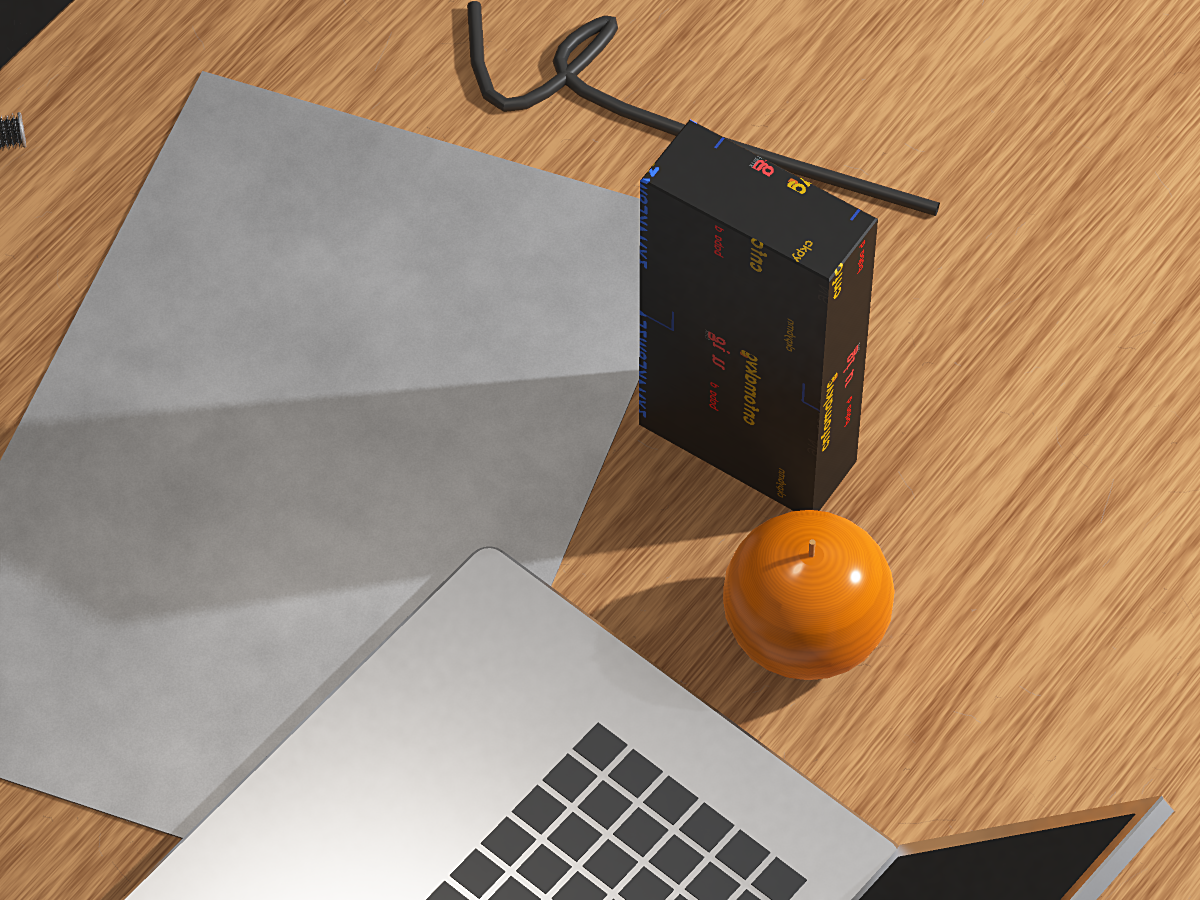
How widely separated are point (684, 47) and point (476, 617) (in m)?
0.324

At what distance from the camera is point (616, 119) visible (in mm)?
1886

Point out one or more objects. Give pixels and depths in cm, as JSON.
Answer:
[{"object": "box", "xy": [753, 317], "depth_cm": 167.2}]

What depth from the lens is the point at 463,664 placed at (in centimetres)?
171.9

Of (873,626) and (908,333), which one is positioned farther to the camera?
(908,333)

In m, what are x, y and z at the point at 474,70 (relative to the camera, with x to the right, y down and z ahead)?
(-0.058, -0.174, 1.895)

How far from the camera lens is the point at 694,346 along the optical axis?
1.717m

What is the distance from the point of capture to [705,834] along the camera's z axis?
1.676 meters

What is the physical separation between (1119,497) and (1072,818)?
268 mm

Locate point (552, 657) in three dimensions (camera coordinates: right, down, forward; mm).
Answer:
(-20, 86, 1721)

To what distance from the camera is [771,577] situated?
5.529ft

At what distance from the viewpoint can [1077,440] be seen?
1.792 meters

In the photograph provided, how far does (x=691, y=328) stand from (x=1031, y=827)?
0.886ft

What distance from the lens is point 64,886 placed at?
5.515 ft

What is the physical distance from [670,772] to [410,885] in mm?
117

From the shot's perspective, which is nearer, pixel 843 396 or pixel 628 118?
pixel 843 396

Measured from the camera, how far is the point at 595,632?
68.00 inches
